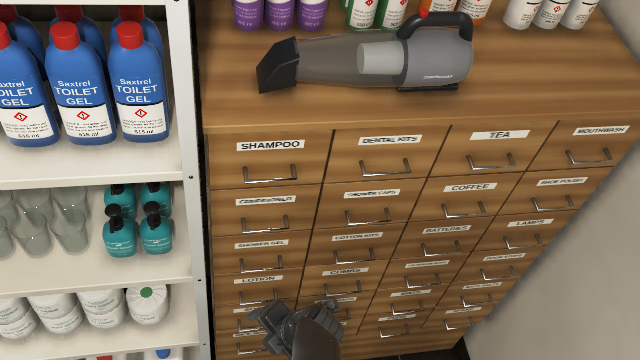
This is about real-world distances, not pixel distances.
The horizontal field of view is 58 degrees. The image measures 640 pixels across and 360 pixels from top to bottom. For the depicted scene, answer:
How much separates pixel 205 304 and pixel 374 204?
0.493m

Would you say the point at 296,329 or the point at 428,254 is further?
the point at 428,254

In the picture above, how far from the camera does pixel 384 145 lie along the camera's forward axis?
107.1 cm

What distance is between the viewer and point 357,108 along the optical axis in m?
1.007

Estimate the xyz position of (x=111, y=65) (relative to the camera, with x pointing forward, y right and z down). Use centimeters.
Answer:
(86.4, -31.5, -17.3)

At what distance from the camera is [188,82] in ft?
2.669

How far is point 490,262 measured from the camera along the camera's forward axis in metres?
1.565

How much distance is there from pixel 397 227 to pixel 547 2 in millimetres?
575

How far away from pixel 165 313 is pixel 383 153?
0.846m

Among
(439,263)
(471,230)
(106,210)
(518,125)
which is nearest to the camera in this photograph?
(518,125)

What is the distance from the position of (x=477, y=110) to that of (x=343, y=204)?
0.340 meters

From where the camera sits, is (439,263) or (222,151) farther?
(439,263)

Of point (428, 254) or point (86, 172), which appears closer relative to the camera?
point (86, 172)

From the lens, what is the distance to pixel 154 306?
151.3cm

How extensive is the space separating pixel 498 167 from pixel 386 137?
0.252m

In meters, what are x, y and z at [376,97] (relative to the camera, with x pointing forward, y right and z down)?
(1.030, 0.102, -0.148)

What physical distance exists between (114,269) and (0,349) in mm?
509

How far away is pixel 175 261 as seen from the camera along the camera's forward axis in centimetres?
129.1

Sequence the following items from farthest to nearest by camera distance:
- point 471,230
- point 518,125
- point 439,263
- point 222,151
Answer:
point 439,263 > point 471,230 > point 518,125 > point 222,151

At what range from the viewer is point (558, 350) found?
154.8 cm

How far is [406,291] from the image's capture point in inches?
64.06

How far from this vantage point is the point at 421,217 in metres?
1.308

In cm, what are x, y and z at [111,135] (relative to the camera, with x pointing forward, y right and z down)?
(97.9, -35.6, -7.6)
